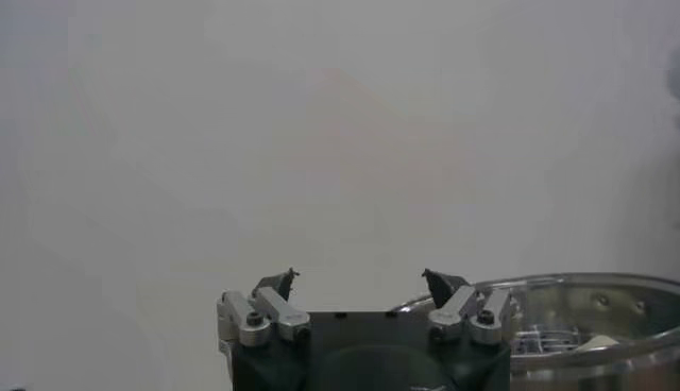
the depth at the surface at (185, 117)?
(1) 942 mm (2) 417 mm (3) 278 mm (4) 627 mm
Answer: (4)
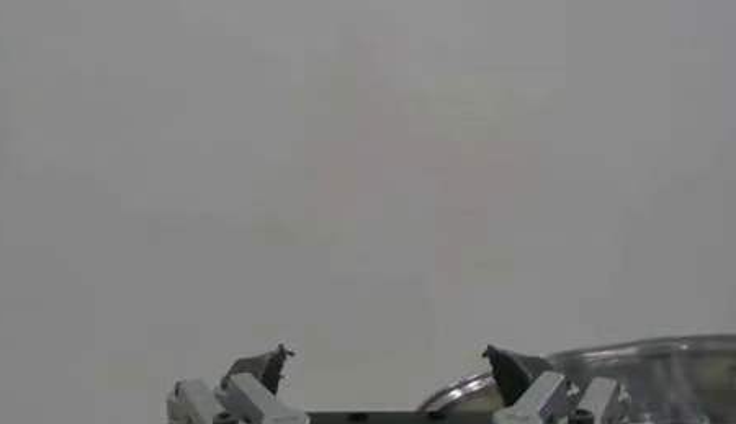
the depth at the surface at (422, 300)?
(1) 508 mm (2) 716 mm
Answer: (2)
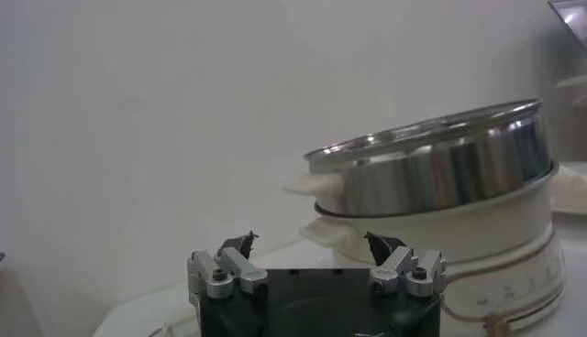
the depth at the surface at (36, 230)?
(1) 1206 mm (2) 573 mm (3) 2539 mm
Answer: (2)
